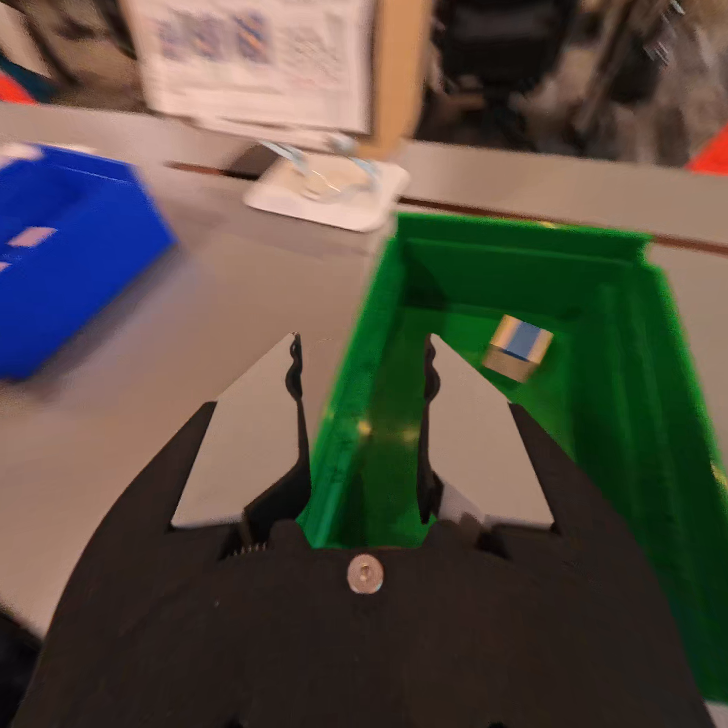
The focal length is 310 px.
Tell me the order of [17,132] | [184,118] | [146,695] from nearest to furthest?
[146,695] < [184,118] < [17,132]

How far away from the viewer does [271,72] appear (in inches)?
12.09

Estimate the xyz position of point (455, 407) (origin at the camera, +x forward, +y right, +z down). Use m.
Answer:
(0.090, 0.027, 0.013)

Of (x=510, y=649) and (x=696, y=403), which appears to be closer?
(x=510, y=649)

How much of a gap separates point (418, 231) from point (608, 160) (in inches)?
86.76

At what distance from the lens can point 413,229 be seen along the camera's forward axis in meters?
0.29

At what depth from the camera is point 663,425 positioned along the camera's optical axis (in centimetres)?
19.3

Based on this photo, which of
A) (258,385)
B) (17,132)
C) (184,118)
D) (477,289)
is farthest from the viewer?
(17,132)

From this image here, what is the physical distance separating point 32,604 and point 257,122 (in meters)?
0.49

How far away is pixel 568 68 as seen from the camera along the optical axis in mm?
2359

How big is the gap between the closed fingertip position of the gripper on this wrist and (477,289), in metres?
0.22

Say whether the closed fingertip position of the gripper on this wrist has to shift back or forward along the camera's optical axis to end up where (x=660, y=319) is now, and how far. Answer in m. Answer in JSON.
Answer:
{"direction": "forward", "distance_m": 0.062}

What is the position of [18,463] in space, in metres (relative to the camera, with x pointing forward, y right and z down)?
(0.304, -0.345, 0.099)

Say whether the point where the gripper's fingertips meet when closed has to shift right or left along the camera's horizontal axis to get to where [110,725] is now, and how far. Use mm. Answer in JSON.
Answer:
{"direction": "left", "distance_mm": 30}

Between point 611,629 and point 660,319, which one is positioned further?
point 660,319

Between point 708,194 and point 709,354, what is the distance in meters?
0.28

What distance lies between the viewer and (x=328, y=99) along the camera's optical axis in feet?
0.98

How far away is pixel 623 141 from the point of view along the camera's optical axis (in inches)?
71.24

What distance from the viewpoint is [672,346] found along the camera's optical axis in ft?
0.65

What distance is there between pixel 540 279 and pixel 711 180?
1.233ft

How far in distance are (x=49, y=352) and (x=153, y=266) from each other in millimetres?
162

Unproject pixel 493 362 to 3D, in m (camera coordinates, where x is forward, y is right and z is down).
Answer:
(0.296, 0.126, -0.001)

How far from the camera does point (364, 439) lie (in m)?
0.28

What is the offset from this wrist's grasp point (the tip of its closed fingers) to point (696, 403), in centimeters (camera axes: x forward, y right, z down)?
(2.3, 19.2, 3.7)

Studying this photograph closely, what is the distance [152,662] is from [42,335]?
0.47m

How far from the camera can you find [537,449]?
0.08 meters

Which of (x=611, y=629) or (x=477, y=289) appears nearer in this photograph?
(x=611, y=629)
